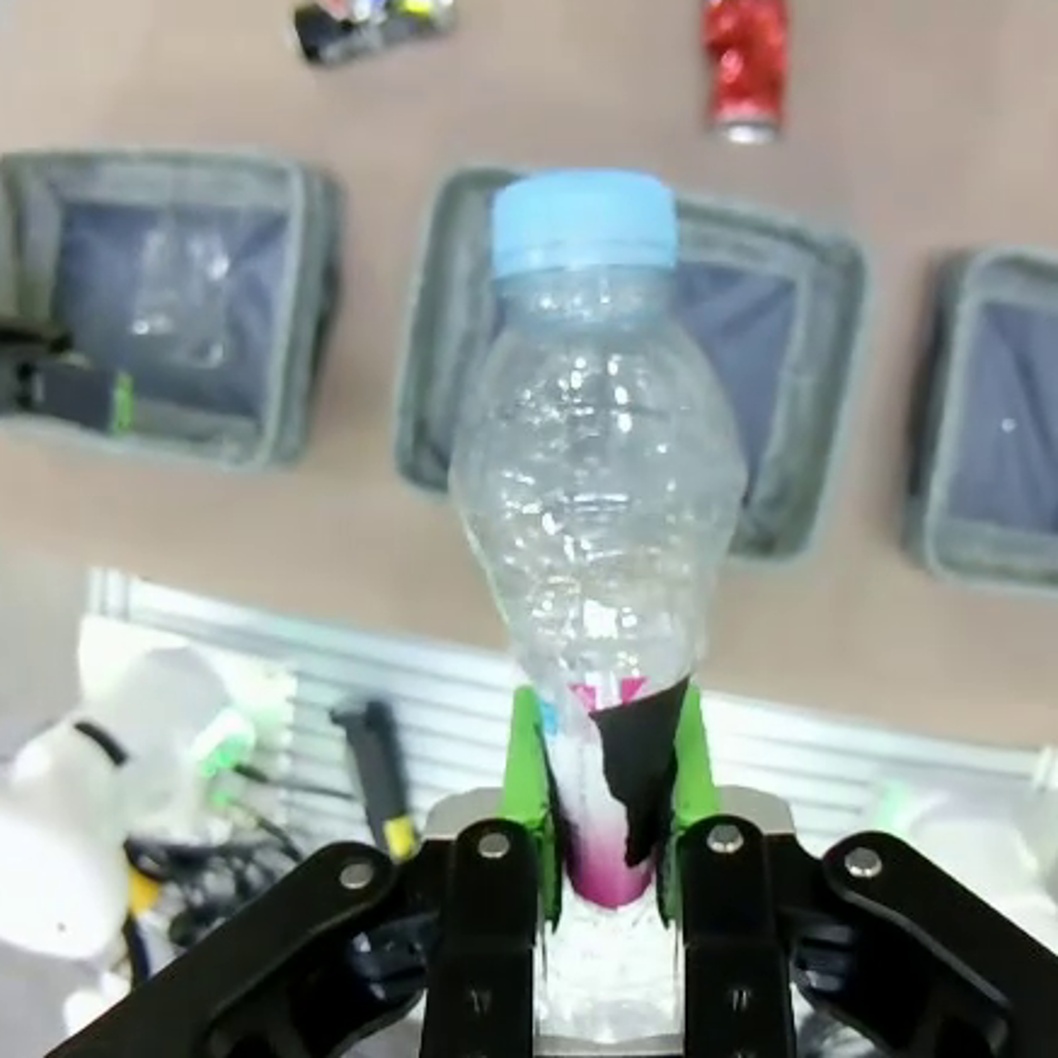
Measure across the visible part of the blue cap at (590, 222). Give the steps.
Real span: about 3.0 cm
Opposite edges: (492, 226), (676, 220)
Apparent span = sqrt((676 - 492)^2 + (226 - 220)^2) = 184 px
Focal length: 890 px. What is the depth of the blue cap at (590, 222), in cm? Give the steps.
Depth = focal length * real span / apparent span = 890 * 3.0 / 184 = 14.5 cm
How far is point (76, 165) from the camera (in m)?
0.615
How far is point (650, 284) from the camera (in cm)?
13.6
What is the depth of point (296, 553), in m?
0.677
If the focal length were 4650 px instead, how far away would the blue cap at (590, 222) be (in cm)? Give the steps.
Depth = focal length * real span / apparent span = 4650 * 3.0 / 184 = 75.8 cm
